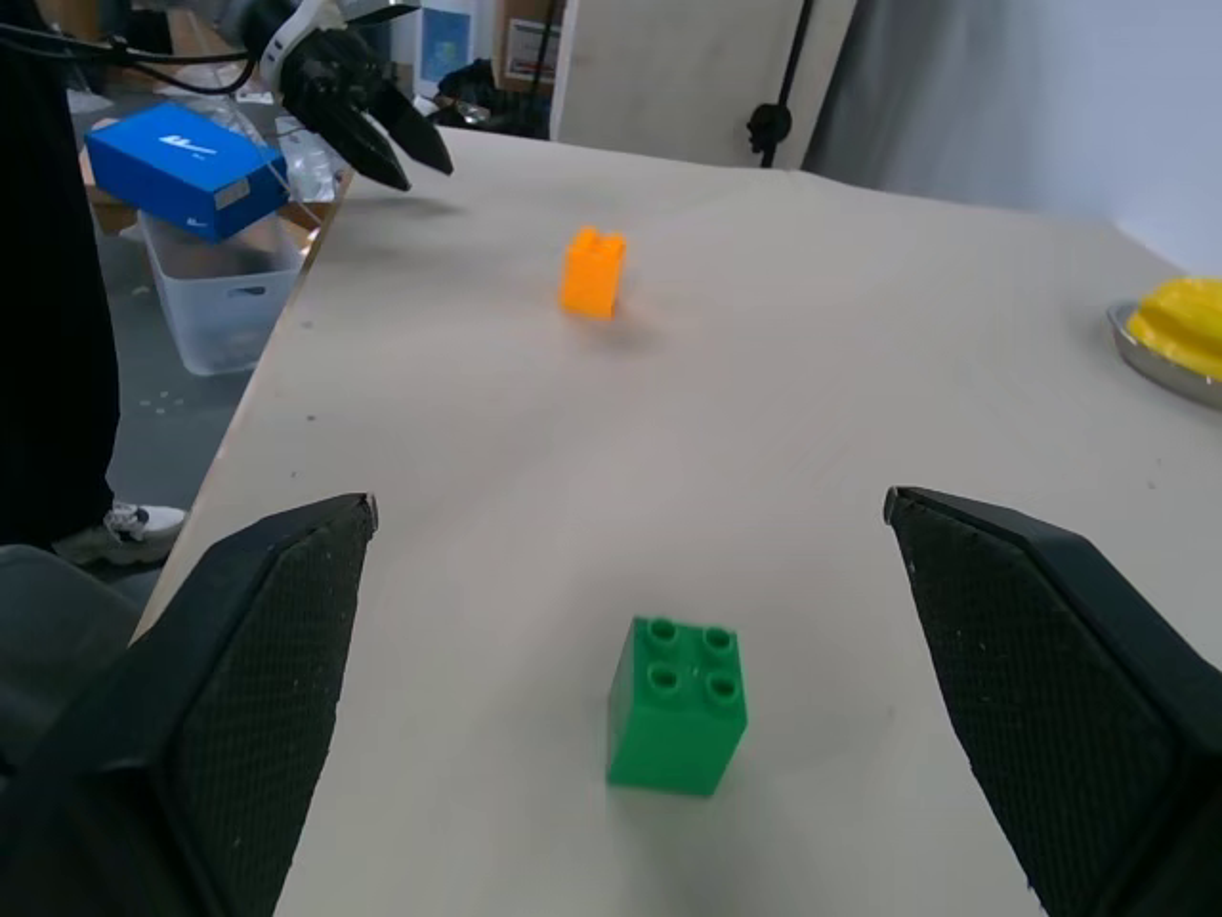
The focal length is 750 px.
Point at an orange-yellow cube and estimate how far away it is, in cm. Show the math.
Position in the image: (596, 256)
Edge pixels: (585, 315), (598, 236)
Apparent size = √((598 − 585)² + (315 − 236)²) = 80 px
Actual size ≈ 4.7 cm
Distance from the camera = focal length × actual size / apparent size = 750 × 4.7 / 80 = 44.1 cm
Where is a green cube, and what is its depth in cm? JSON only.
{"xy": [676, 711], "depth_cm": 19.5}
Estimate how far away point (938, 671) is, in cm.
9.2
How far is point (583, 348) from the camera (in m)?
0.42
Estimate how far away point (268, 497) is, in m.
0.29
